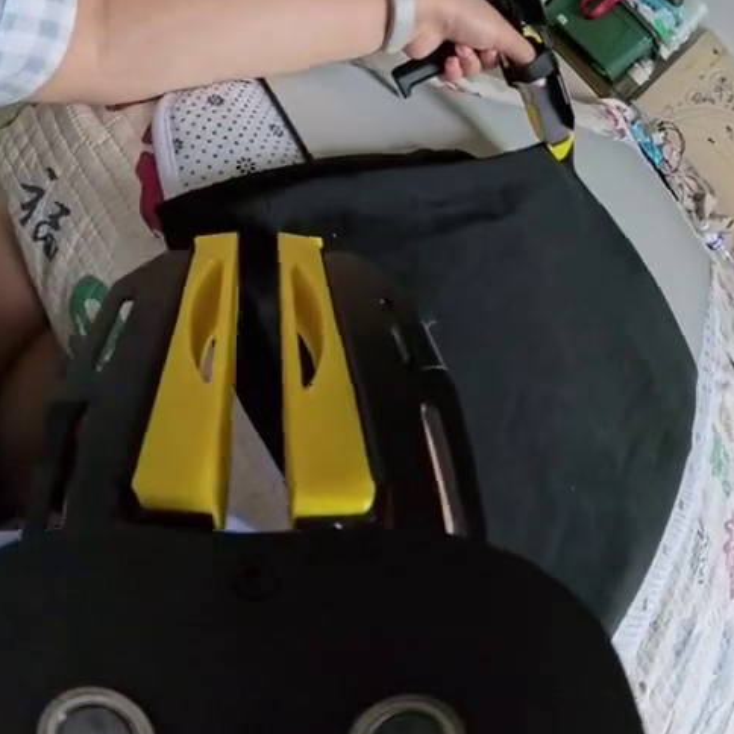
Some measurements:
The nearer to the camera, of pixel [331, 11] and pixel [367, 99], is pixel [331, 11].
Looking through the camera, pixel [351, 117] is about 26.9 cm away.
The distance from the camera to pixel [439, 6] exceeds that to pixel [11, 70] by 10.5 cm.
Out of pixel [621, 197] and pixel [252, 28], the one further from the camera is pixel [621, 197].
The Euclidean distance from pixel [621, 197] to pixel [11, 70] measures 80.6 cm.
